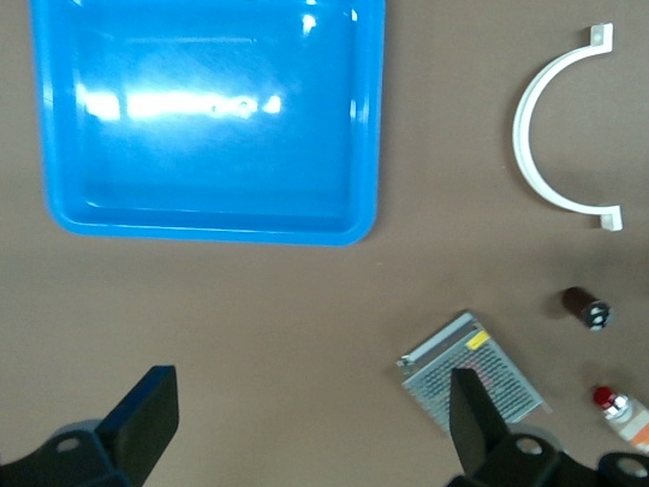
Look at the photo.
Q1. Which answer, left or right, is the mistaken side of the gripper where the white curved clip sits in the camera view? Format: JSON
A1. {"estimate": "left"}

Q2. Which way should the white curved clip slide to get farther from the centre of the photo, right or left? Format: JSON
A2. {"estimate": "right"}

